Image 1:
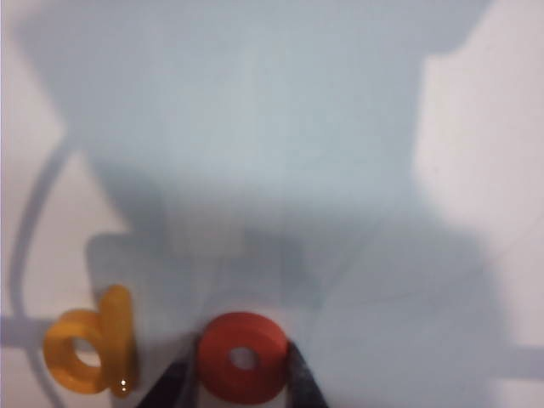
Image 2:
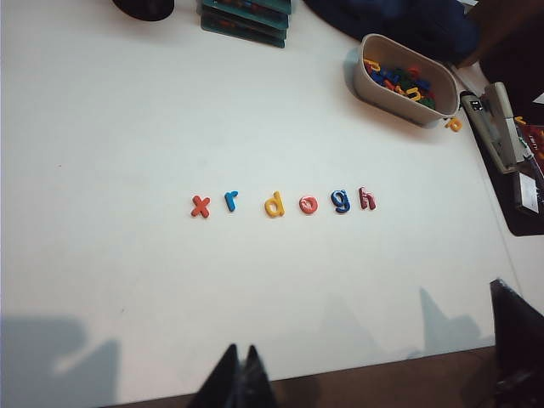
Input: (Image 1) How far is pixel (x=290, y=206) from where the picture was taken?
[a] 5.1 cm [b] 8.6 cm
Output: b
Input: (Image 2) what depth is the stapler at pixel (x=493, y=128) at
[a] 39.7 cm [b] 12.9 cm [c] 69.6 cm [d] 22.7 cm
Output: c
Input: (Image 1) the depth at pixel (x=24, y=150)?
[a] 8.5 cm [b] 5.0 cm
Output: a
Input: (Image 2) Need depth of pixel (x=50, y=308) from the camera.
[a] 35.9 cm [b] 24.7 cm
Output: a
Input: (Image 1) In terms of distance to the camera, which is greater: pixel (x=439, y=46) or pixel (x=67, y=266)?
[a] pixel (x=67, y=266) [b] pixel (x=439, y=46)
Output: a
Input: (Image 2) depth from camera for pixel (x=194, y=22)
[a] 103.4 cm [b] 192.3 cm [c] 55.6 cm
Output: c
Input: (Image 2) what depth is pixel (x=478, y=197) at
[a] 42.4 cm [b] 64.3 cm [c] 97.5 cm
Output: b
